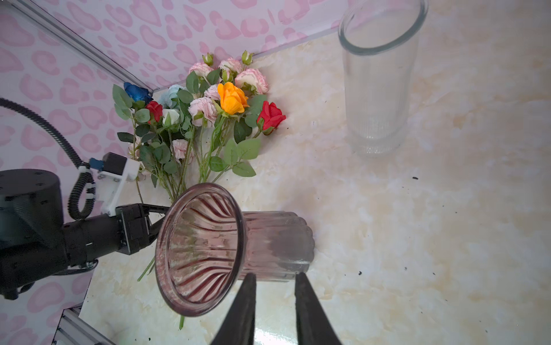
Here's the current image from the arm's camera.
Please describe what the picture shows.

The picture shows a robotic arm beside a bunch of colourful flowers, a pinkish ribbed glass vase lying on its side, and a clear glass vase standing upright.

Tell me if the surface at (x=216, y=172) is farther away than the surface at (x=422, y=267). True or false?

true

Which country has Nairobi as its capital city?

Nairobi is the capital city of Kenya.

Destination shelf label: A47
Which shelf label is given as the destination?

Shelf label A47

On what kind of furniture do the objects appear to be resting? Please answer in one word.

Table

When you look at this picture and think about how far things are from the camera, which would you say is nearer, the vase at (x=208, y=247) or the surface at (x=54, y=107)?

vase at (x=208, y=247)

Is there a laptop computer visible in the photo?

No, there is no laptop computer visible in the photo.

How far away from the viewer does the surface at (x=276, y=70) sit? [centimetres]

48.2

